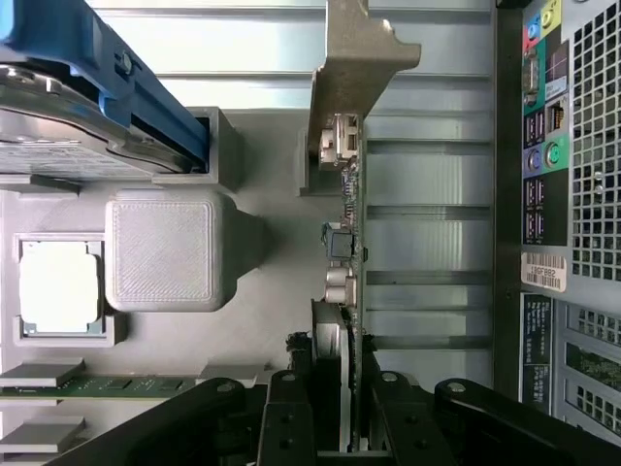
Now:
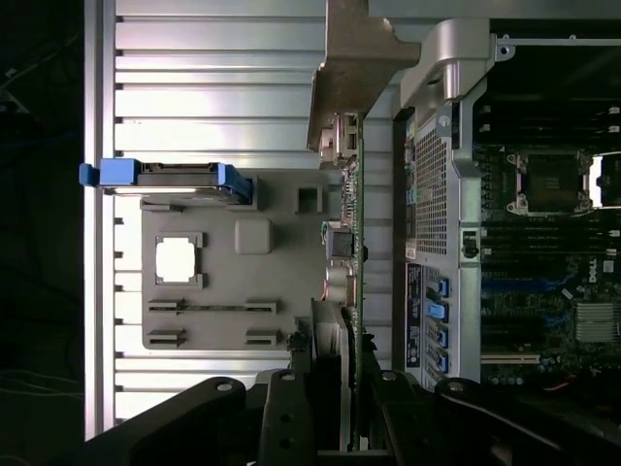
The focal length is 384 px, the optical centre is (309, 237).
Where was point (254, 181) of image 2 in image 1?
[213, 122]
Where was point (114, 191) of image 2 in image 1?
out of view
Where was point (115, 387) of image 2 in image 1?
out of view
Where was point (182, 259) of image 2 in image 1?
[73, 287]
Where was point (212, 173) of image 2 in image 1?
out of view
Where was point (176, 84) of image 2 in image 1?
out of view
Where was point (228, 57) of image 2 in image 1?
out of view
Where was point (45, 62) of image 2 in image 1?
out of view
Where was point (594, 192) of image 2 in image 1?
out of view
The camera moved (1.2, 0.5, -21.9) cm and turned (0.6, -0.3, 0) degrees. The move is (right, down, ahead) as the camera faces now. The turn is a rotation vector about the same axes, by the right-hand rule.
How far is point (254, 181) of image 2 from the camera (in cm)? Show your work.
Match in image 1: (213, 122)
Lens distortion: small
Without the rotation = (213, 122) rotated by (-0.6, 0.3, 0) degrees = (215, 127)
Shift in y = 127 - 181 = -54 px
Pixels from centre = 127 - 237 = -110 px
Depth = (focal length · move down - pixels from centre · move ahead) / shift = (384 · 0.5 - (-110) · (-21.9)) / (-54) = (192 - 2409) / (-54) = -2217 / (-54) = 41.1 cm
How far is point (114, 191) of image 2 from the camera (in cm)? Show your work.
Match in image 1: out of view, so can't triangulate
Depth ≈ 30.6 cm
